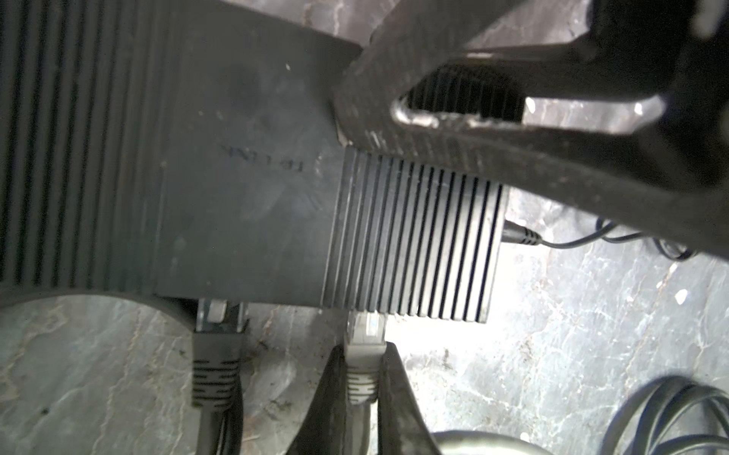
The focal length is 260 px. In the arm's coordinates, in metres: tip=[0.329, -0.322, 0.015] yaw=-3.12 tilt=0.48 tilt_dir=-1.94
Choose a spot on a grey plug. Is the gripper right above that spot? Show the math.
Grey plug: pixel (361, 366)
Going straight down, the gripper lands at: (358, 355)
Gap right in the image ≈ -0.002 m
Gap up in the image ≈ 0.007 m, after correcting for the viewing angle (in raw pixels, the point is below the landing spot)
Image right, in the arm's axes = (cos(yaw), sin(yaw)) = (cos(-3.12), sin(-3.12)) = (-1.000, -0.022)
Image up, in the arm's axes = (-sin(yaw), cos(yaw)) = (0.022, -1.000)
Move = gap right * image right + gap up * image up = -0.002 * (-1.000, -0.022) + 0.007 * (0.022, -1.000) = (0.002, -0.007) m
Goal = tip + move = (0.329, -0.322) + (0.002, -0.007) = (0.331, -0.329) m
Length of the move = sqrt(0.002^2 + (-0.007)^2) = 0.007 m
Lined up (within 0.02 m)? 0.007 < 0.02, so yes
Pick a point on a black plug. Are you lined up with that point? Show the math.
Black plug: pixel (215, 366)
Going straight down, the gripper lands at: (358, 355)
Gap right in the image ≈ -0.045 m
Gap up in the image ≈ 0.011 m, after correcting for the viewing angle (in raw pixels, the point is below the landing spot)
Image right, in the arm's axes = (cos(yaw), sin(yaw)) = (cos(-3.12), sin(-3.12)) = (-1.000, -0.022)
Image up, in the arm's axes = (-sin(yaw), cos(yaw)) = (0.022, -1.000)
Move = gap right * image right + gap up * image up = -0.045 * (-1.000, -0.022) + 0.011 * (0.022, -1.000) = (0.045, -0.010) m
Goal = tip + move = (0.329, -0.322) + (0.045, -0.010) = (0.374, -0.332) m
Length of the move = sqrt(0.045^2 + (-0.010)^2) = 0.046 m
Lined up (within 0.02 m)? 0.046 >= 0.02, so no
